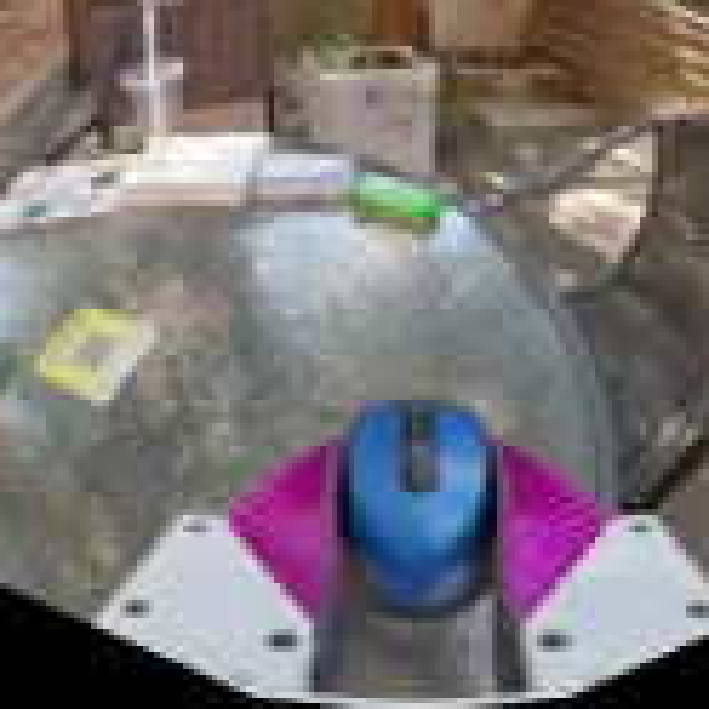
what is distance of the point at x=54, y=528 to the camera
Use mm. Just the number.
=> 256
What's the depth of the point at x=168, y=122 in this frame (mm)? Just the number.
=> 559
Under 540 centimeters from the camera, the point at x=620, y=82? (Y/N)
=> Y
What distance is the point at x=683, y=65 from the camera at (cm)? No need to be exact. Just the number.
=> 185
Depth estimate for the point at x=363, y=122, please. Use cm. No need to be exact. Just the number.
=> 163
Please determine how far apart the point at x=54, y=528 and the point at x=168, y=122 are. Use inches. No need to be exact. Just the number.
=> 20
